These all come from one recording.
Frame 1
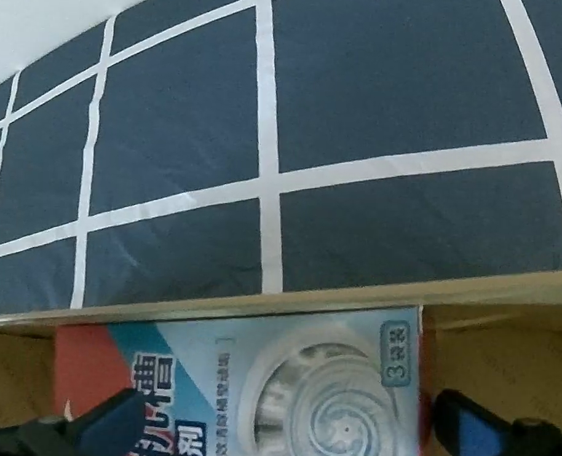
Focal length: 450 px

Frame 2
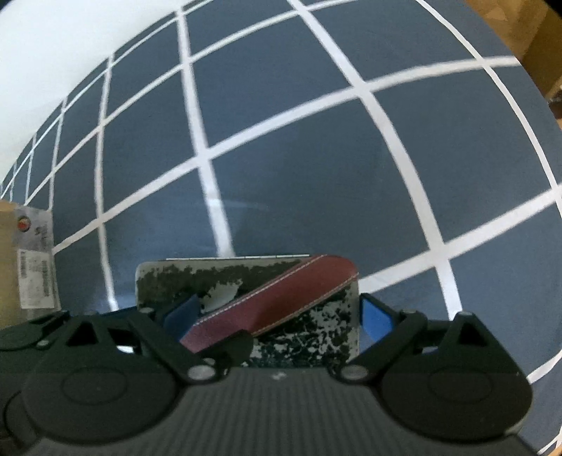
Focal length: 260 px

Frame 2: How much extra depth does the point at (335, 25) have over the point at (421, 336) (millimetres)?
129
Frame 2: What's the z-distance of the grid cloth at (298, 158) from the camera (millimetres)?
195
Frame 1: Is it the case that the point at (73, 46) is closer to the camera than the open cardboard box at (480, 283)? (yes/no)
No.
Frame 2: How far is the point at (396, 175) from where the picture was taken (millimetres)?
173
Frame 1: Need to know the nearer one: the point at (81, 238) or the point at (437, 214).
point at (437, 214)
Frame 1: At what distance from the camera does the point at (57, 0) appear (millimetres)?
352
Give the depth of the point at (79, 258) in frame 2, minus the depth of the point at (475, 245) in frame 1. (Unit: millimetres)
65
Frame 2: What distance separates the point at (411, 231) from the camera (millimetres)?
165
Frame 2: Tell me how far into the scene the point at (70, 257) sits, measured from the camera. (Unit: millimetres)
268
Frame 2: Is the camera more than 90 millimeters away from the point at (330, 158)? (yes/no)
Yes.
